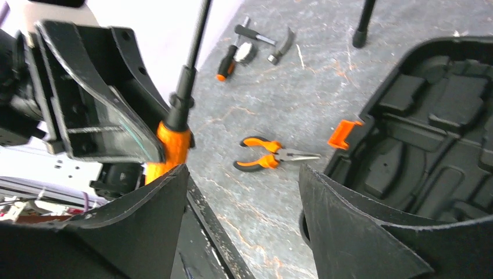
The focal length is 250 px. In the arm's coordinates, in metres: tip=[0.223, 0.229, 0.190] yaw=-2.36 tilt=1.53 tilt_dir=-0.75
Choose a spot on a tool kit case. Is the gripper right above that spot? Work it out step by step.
Tool kit case: pixel (427, 183)
Spot straight below the gripper: (362, 232)
Gap right in the picture ≈ 0.072 m
Gap up in the picture ≈ 0.027 m
Picture right, in the arm's axes = (cos(yaw), sin(yaw)) = (cos(-2.36), sin(-2.36)) = (-0.710, -0.704)
Picture up, in the arm's axes = (-sin(yaw), cos(yaw)) = (0.704, -0.710)
Move = gap right · picture right + gap up · picture up = 0.072 · (-0.710, -0.704) + 0.027 · (0.704, -0.710) = (-0.032, -0.070) m
Target = tip + move = (0.223, 0.229) + (-0.032, -0.070) = (0.191, 0.159) m
Distance to move = √((-0.032)² + (-0.070)²) = 0.077 m
Lined up (within 0.02 m)? 0.077 ≥ 0.02, so no
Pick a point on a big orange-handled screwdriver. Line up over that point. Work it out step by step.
Big orange-handled screwdriver: pixel (173, 133)
Spot straight below the gripper: (362, 232)
Gap right in the picture ≈ -0.035 m
Gap up in the picture ≈ 0.027 m
Picture right, in the arm's axes = (cos(yaw), sin(yaw)) = (cos(-2.36), sin(-2.36)) = (-0.710, -0.704)
Picture up, in the arm's axes = (-sin(yaw), cos(yaw)) = (0.704, -0.710)
Move = gap right · picture right + gap up · picture up = -0.035 · (-0.710, -0.704) + 0.027 · (0.704, -0.710) = (0.044, 0.005) m
Target = tip + move = (0.223, 0.229) + (0.044, 0.005) = (0.267, 0.234) m
Distance to move = √(0.044² + 0.005²) = 0.044 m
Lined up to begin with (within 0.02 m)? 0.044 ≥ 0.02, so no
